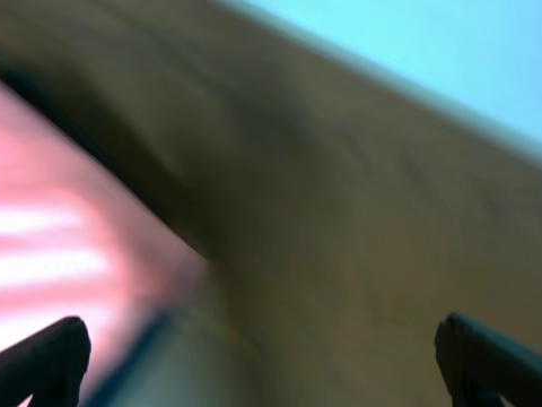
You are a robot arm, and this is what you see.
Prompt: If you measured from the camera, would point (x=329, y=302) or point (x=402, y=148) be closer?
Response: Point (x=329, y=302).

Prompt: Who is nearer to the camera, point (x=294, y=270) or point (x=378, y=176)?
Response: Point (x=294, y=270).

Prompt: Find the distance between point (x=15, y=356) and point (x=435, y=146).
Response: 46.2 cm.

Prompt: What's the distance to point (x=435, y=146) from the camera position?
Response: 44.6 cm.

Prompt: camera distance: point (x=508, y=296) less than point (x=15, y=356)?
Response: Nope.

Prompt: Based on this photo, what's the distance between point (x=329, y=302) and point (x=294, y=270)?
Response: 4.6 cm.

